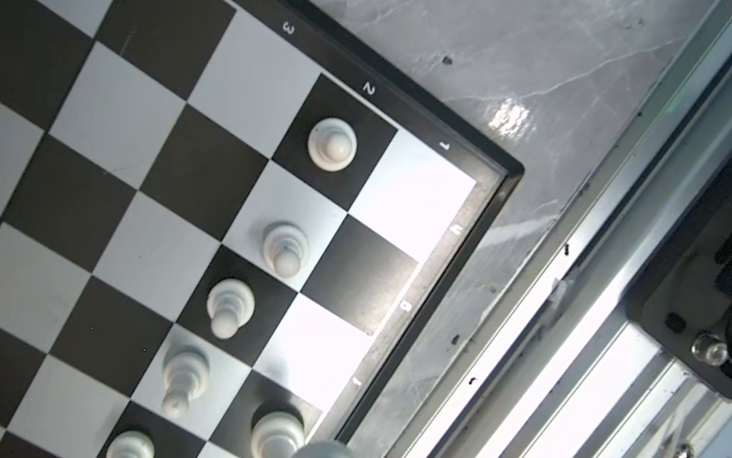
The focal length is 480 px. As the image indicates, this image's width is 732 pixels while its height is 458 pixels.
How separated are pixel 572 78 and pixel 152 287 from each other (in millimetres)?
171

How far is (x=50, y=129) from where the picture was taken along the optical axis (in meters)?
0.15

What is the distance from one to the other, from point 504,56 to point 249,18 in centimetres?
9.4

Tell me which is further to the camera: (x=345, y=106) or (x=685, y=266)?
(x=685, y=266)

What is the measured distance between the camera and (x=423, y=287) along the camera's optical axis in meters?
0.18

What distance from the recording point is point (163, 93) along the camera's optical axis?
15.0 centimetres

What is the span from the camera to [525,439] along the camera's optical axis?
22.3cm

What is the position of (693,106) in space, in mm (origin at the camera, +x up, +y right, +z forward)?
(49, 139, 219)

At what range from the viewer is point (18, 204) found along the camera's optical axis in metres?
0.15

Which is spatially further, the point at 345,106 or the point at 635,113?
the point at 635,113

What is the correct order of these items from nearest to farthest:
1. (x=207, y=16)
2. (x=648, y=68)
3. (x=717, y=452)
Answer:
(x=207, y=16) → (x=648, y=68) → (x=717, y=452)

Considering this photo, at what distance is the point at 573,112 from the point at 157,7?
0.15 meters

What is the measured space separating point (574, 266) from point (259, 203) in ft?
0.48

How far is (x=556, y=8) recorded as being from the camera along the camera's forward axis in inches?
7.22

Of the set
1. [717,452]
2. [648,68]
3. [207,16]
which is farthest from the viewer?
[717,452]

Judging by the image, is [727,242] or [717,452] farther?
[717,452]

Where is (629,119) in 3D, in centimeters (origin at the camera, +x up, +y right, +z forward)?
(4.0, 10.2, 19.9)

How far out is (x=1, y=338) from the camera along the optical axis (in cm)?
15.5

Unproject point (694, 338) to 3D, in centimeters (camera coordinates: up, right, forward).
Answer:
(-4.3, 13.7, 21.4)

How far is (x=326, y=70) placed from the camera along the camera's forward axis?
0.517ft

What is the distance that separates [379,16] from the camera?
173mm

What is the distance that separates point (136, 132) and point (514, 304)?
173 mm

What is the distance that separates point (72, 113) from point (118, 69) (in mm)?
20
